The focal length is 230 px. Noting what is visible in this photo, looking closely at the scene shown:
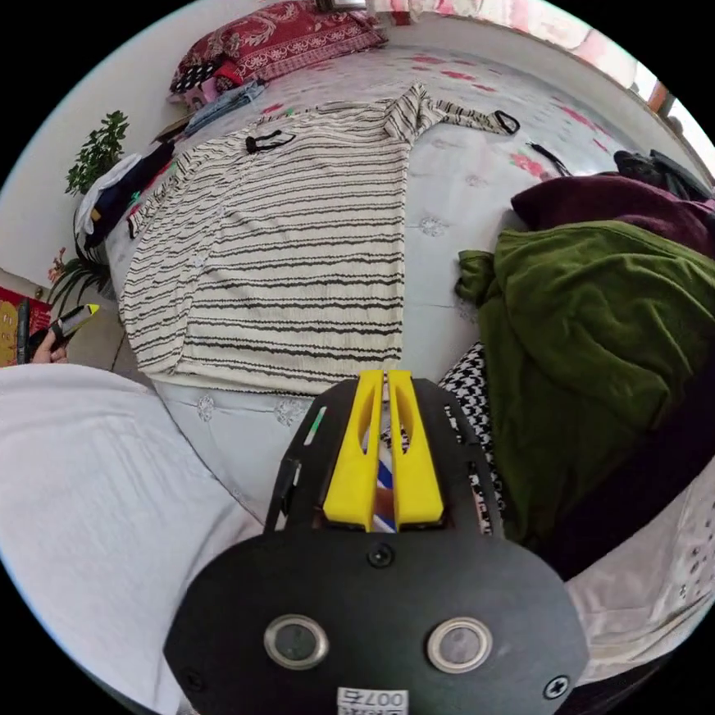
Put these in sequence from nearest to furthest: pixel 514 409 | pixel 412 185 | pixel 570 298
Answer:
1. pixel 570 298
2. pixel 514 409
3. pixel 412 185

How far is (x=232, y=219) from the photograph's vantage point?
1.311 ft

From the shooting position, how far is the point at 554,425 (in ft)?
0.527

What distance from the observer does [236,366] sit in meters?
0.329

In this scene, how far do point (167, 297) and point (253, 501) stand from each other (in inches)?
17.28

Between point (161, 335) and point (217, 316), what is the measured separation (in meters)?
0.159

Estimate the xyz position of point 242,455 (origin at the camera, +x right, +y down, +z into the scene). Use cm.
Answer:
(-17.8, 14.6, 31.1)

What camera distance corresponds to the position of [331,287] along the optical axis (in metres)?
0.330

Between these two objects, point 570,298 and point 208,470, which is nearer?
point 570,298

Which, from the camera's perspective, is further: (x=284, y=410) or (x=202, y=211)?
(x=202, y=211)

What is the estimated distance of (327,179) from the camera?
0.381 metres

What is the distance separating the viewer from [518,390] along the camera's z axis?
7.77 inches

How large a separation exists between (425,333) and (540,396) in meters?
0.163

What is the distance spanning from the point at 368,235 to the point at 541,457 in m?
0.368

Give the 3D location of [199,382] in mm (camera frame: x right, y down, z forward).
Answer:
(-266, 37, 338)

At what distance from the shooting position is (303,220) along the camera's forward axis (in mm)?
364

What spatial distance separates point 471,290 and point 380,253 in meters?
0.143

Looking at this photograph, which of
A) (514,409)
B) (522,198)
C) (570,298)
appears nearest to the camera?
(570,298)

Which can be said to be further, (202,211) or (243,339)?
(202,211)

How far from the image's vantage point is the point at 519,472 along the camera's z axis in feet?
0.579

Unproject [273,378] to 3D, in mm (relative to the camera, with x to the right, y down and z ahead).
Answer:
(-119, 28, 316)

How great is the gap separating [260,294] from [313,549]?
36.6cm

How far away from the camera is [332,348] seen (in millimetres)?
313
